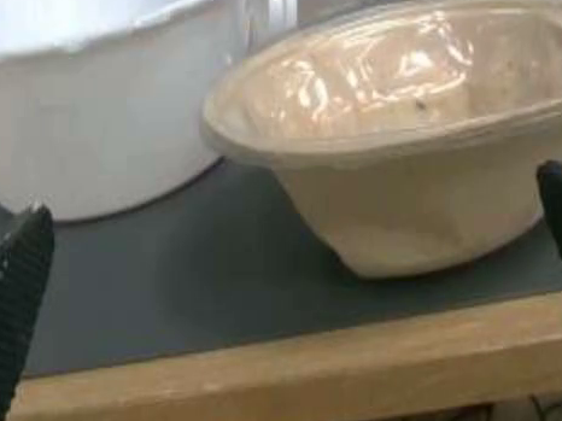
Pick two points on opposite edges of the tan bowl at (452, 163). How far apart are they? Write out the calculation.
Actual size ≈ 12.7 cm
Edge pixels: (407, 4), (478, 255)
Apparent size = √((478 − 407)² + (255 − 4)²) = 261 px
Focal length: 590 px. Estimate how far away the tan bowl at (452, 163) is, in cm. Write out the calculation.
Depth = focal length × actual size ÷ apparent size = 590 × 12.7 ÷ 261 = 28.7 cm
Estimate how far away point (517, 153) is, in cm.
21.9
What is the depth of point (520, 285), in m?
0.244
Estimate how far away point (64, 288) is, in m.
0.303
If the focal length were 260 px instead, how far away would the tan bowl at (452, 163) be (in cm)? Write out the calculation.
Depth = focal length × actual size ÷ apparent size = 260 × 12.7 ÷ 261 = 12.7 cm
